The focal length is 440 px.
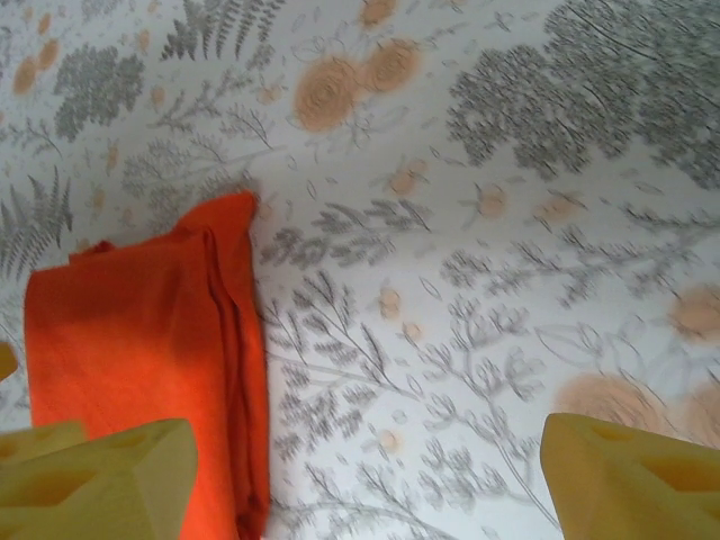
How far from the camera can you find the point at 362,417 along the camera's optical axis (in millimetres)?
221

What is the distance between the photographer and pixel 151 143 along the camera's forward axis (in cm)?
32.4

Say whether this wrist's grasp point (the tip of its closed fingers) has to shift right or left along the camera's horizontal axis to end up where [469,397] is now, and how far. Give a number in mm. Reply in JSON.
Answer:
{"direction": "right", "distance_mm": 47}

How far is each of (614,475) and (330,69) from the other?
0.249 meters

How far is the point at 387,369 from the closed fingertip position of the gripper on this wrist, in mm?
126

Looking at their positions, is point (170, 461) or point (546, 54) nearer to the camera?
point (170, 461)

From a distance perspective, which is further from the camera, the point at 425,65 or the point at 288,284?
the point at 288,284

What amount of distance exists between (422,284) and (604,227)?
0.083 metres

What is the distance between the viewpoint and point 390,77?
0.780 ft

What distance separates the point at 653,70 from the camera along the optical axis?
0.592 feet

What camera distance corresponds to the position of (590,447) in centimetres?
7.5

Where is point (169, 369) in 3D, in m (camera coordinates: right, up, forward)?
(-0.104, -0.054, 0.235)

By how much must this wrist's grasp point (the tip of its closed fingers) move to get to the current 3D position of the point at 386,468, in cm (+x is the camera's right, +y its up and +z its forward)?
(1.0, -6.1, 11.8)

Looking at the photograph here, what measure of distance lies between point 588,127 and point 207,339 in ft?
0.690

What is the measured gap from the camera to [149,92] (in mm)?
333

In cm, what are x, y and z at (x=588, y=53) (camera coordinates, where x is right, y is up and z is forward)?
(10.0, 9.6, 19.3)

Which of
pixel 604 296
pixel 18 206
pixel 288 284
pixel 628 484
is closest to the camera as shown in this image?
pixel 628 484

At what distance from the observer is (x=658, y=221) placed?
0.568 feet

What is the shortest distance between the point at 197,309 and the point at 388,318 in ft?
0.341

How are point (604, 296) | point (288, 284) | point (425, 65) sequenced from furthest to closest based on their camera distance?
1. point (288, 284)
2. point (425, 65)
3. point (604, 296)

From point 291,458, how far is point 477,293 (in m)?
0.133

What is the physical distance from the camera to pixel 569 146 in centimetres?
19.2

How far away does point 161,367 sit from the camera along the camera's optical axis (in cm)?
24.1

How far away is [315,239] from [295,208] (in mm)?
24

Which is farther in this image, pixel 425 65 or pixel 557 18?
pixel 425 65

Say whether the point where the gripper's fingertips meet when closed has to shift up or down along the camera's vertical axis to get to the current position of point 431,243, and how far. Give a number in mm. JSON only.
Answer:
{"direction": "up", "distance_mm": 48}

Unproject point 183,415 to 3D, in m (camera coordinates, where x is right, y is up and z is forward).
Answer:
(-0.094, -0.076, 0.228)
